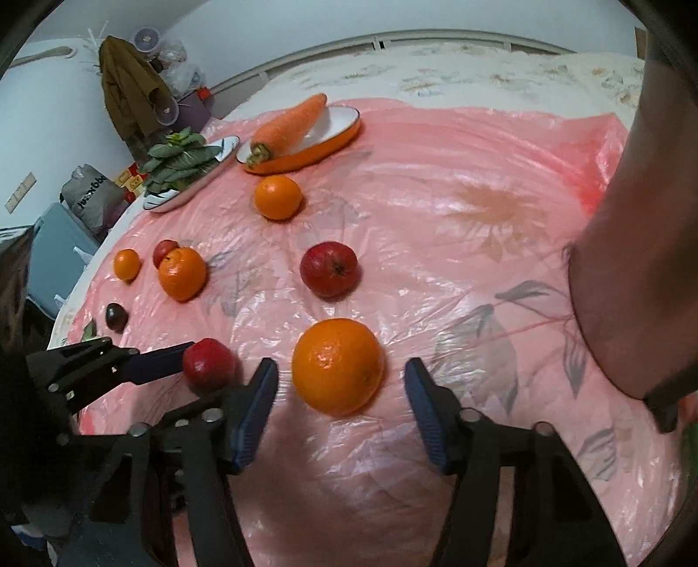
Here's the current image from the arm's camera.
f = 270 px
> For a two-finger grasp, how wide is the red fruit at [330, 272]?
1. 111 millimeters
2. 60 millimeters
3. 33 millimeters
3.
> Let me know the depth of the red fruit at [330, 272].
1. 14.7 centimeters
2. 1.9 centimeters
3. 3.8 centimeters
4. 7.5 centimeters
1.
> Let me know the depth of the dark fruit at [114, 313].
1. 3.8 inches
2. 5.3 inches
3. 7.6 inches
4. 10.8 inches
3.
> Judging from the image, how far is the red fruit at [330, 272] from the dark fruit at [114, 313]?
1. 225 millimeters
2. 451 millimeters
1.
